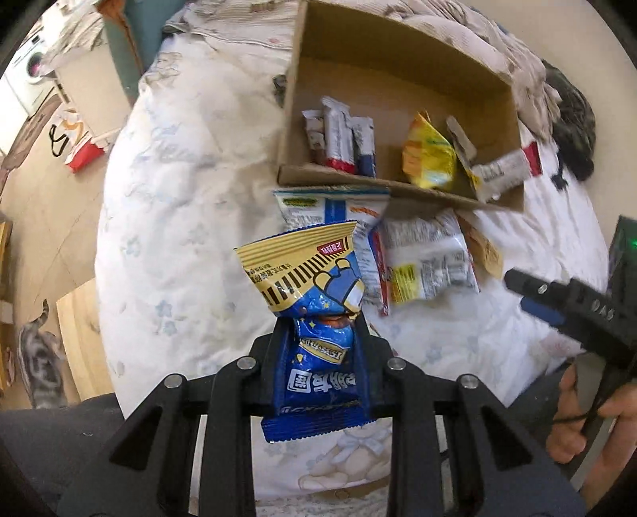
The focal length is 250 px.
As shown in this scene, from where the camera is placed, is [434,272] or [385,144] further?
[385,144]

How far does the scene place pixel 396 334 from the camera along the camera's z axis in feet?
0.729

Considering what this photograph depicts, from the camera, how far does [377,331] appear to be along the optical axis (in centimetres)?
21.9

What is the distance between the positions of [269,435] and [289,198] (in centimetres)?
17.8

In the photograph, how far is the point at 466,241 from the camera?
0.835 feet

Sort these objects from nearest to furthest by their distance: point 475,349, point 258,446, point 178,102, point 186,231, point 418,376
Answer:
point 418,376 < point 258,446 < point 186,231 < point 475,349 < point 178,102

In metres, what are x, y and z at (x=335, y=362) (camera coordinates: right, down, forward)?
(0.006, 0.044, 0.093)

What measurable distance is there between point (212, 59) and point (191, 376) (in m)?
0.480

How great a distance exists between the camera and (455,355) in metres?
0.224

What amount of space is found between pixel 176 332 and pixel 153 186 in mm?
157

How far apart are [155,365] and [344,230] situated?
0.198 meters

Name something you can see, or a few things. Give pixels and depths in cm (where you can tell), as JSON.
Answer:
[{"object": "cardboard box", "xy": [338, 180]}, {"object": "blue-and-yellow snack bag", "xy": [314, 301], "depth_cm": 9.9}, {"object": "bed", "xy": [179, 239], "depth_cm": 20.6}]

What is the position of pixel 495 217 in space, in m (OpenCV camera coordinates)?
(0.263, -0.056, 0.296)

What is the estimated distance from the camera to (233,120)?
0.862ft

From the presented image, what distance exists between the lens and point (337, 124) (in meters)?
0.232

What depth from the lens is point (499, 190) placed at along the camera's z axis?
220 millimetres

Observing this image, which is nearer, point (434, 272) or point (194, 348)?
point (194, 348)

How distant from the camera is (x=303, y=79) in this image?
0.237 meters
